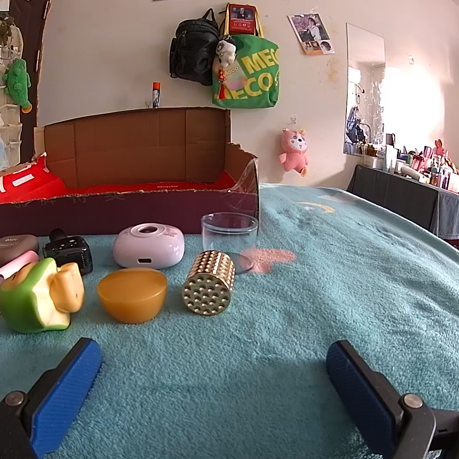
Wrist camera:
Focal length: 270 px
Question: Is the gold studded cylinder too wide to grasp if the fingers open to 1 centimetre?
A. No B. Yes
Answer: B. Yes

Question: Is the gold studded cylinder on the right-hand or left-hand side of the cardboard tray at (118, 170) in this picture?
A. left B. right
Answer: B. right

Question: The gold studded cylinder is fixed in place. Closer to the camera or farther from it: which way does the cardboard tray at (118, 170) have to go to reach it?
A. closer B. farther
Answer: A. closer

